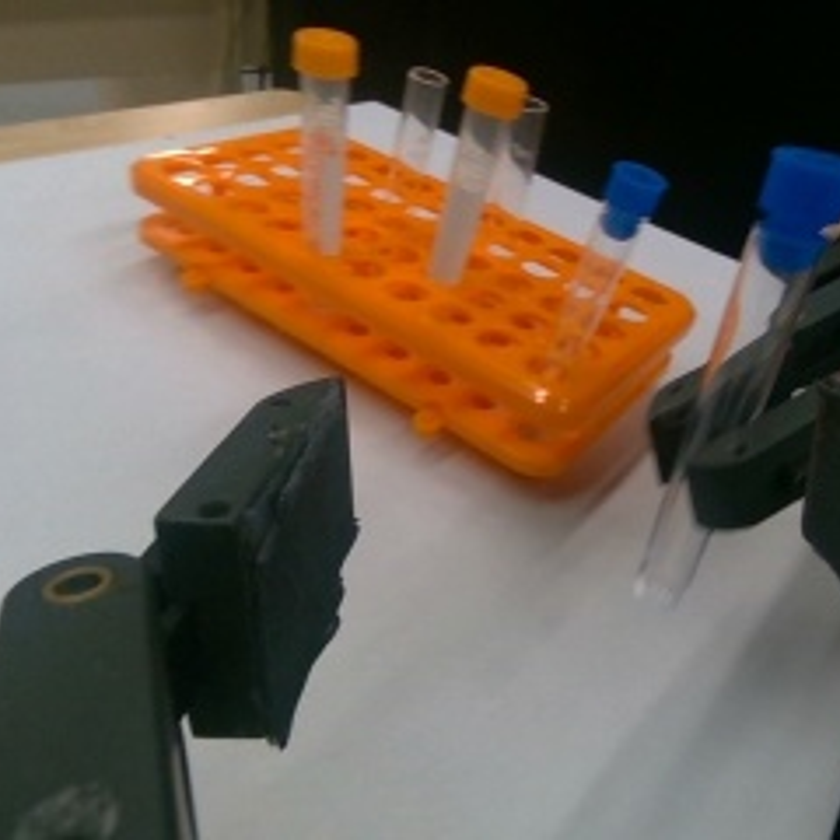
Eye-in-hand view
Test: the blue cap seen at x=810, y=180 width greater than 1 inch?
No
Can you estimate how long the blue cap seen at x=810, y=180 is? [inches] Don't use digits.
One inch
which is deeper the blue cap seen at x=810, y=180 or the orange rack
The orange rack
